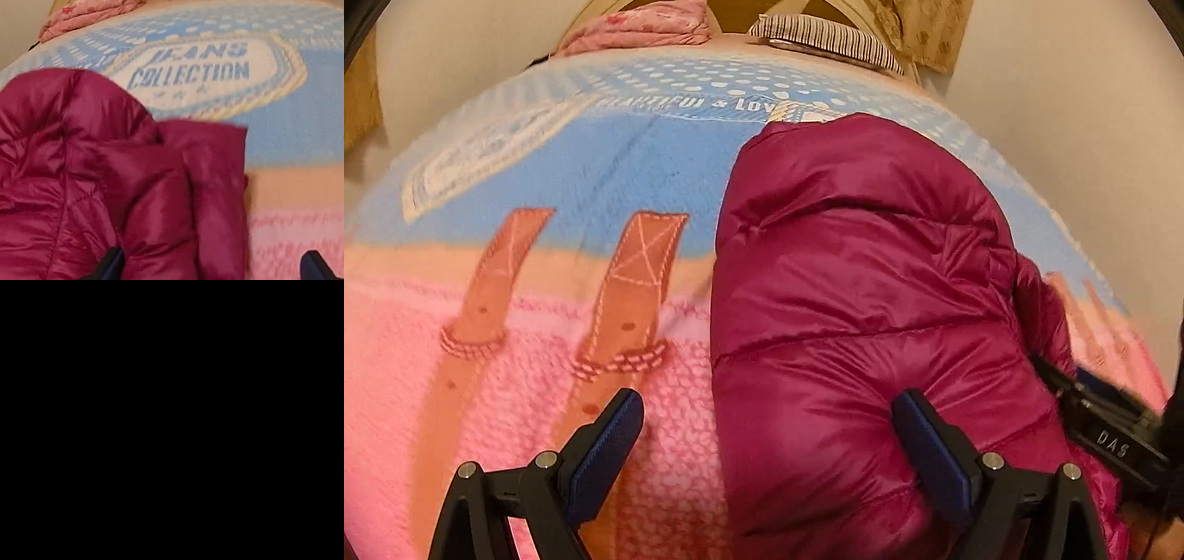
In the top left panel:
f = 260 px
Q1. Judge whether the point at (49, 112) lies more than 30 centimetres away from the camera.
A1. no

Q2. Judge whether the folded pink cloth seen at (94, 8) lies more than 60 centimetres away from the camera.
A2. yes

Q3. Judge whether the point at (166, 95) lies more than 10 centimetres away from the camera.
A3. yes

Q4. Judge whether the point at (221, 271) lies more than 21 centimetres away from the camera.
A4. no

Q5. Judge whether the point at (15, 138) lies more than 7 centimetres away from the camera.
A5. yes

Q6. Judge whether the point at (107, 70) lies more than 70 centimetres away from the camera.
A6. no

